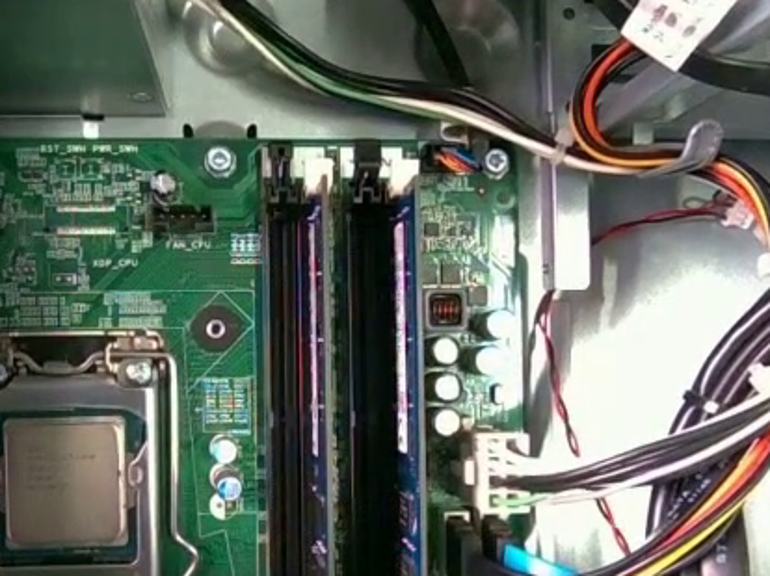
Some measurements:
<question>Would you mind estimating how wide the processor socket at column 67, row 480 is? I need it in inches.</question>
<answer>1.2in or so.</answer>
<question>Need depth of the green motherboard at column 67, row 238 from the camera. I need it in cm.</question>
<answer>Estimated at 18.9cm.</answer>
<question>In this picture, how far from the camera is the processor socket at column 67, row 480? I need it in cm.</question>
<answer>Roughly 18.2cm.</answer>
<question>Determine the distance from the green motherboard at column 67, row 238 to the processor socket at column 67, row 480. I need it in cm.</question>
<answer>They're about 6.1cm apart.</answer>
